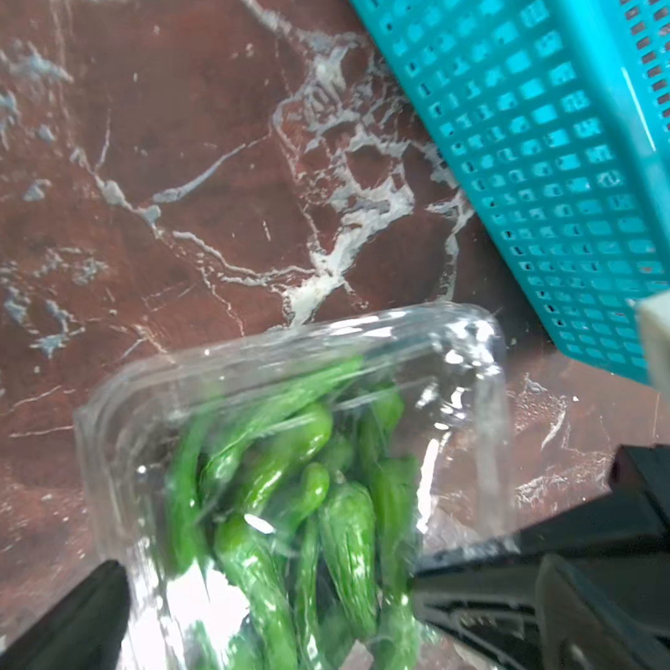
What are the coordinates, in inches, of the small green pepper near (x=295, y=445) in a camera-centered frame with axes x right, y down, z forward?
=> [-0.5, 1.5, 6.3]
